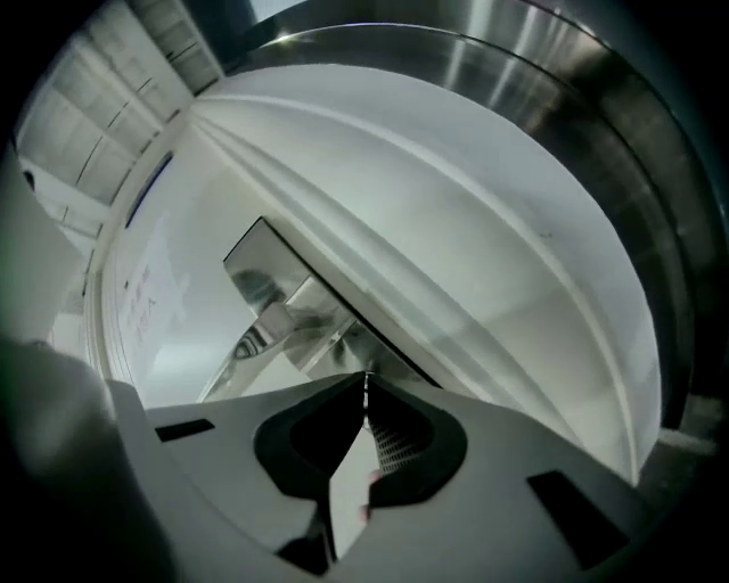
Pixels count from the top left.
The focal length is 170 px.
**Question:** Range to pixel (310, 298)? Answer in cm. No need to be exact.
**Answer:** About 14 cm from the camera.

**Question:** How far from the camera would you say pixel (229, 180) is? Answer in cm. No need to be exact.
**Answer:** Looks like 18 cm.

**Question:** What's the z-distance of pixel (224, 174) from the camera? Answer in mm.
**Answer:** The depth is 188 mm.

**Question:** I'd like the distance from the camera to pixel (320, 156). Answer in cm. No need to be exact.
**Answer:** Roughly 13 cm from the viewpoint.

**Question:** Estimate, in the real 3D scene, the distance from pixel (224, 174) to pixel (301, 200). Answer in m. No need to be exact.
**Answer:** Close to 0.20 m.

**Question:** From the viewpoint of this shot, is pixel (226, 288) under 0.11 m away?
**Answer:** No

